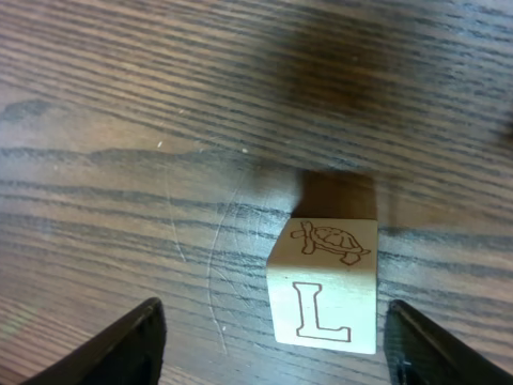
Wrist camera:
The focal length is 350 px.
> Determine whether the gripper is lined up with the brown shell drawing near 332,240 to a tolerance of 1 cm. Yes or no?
no
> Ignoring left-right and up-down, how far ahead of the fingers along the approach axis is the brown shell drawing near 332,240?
approx. 18 mm
